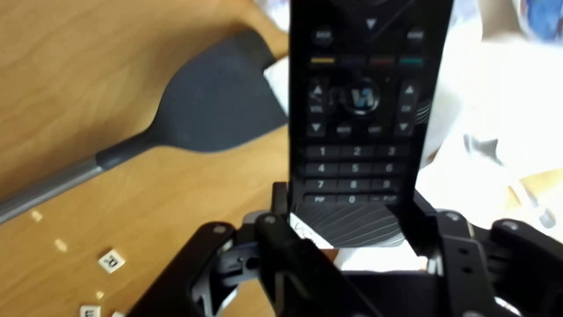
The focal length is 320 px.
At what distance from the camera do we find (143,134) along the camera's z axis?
0.279 m

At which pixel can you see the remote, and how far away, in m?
(360, 110), 0.125 m

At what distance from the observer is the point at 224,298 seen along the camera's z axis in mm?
115

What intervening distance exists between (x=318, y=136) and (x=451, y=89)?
0.249 m

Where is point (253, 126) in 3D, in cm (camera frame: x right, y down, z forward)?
(-2.8, -3.2, 30.1)

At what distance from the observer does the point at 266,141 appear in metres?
0.323

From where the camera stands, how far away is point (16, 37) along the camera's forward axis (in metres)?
0.279

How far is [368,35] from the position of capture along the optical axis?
0.114 m

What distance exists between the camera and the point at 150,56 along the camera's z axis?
29.4 centimetres

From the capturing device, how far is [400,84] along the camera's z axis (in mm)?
121

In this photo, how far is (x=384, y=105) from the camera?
0.124 metres

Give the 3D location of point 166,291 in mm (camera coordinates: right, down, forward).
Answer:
(-32, 35, 87)

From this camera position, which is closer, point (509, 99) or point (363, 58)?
point (363, 58)

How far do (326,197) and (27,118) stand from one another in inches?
11.85

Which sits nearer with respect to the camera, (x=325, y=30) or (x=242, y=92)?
(x=325, y=30)

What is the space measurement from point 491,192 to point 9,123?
0.483 m

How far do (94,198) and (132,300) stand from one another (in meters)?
0.120

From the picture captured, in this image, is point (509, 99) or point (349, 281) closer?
point (349, 281)
